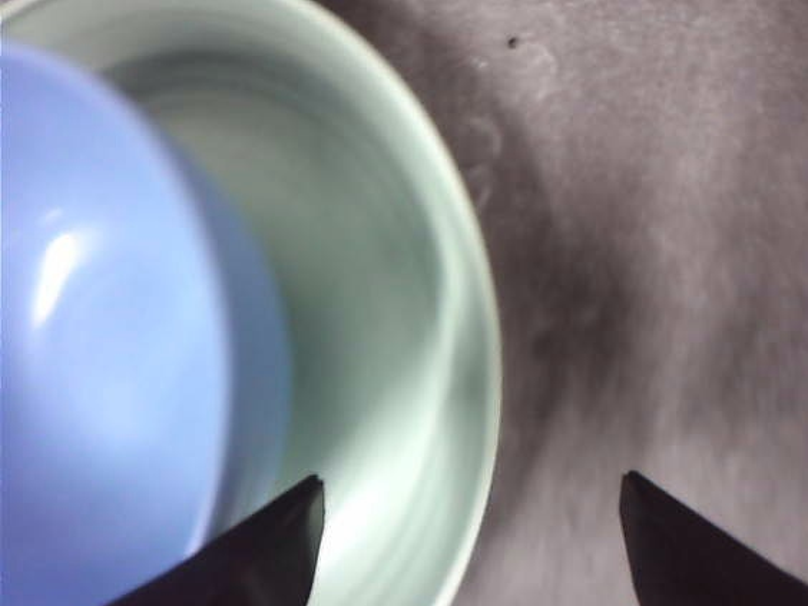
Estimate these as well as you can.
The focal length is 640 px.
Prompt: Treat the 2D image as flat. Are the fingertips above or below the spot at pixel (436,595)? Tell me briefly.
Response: The fingertips appear above the spot at pixel (436,595) in the 2D image.

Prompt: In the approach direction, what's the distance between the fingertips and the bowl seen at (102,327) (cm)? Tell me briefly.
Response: Still 7 cm.

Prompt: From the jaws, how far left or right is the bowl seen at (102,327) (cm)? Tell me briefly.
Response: For the bowl seen at (102,327): 11 cm to the left.

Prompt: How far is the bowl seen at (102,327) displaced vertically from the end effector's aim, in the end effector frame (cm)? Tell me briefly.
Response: I'd say 1 cm up.

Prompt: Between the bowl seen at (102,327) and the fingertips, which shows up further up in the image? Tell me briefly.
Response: In the image, the bowl seen at (102,327) appears further up.

